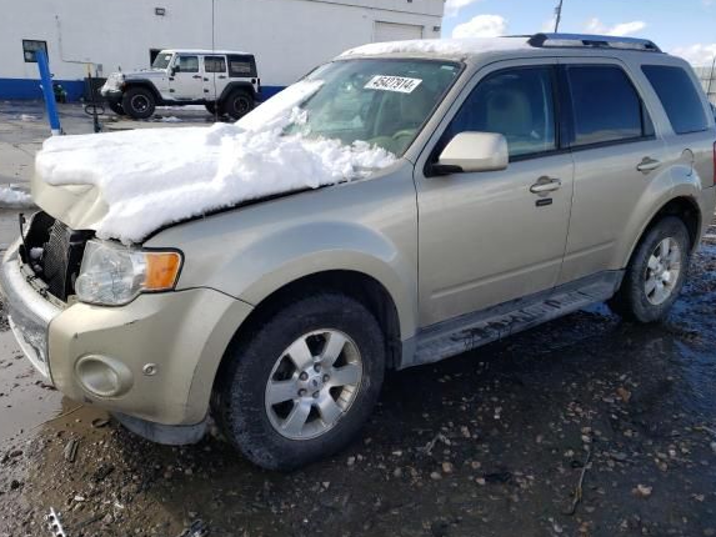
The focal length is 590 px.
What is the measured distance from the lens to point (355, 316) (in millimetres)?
2540

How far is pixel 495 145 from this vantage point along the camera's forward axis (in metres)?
2.56

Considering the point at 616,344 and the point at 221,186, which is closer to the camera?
the point at 221,186

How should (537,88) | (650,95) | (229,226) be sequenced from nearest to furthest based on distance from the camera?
(229,226) → (537,88) → (650,95)

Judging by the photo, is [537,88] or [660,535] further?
[537,88]

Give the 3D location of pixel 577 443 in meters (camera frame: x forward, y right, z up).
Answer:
(2.82, 1.06, -0.85)

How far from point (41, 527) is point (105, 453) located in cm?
44

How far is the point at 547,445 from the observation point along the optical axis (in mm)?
2805

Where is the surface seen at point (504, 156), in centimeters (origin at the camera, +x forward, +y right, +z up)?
(261, 65, 50)

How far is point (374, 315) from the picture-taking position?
2.73m

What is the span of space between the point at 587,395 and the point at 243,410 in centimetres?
198

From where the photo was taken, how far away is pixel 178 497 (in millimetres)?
2393

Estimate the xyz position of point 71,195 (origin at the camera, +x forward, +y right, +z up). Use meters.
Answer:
(2.39, -1.16, 0.30)

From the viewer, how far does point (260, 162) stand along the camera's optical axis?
2.40m

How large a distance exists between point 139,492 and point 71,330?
0.77m

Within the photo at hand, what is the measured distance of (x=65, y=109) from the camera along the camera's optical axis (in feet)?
72.8

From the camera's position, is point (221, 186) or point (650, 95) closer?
point (221, 186)

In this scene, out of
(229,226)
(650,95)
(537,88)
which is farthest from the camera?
(650,95)

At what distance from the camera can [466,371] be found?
3475 mm

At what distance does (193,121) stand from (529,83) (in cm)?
1685

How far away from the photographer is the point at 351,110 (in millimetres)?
3212

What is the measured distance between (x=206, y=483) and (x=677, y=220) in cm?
354

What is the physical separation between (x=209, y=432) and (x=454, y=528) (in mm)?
1221
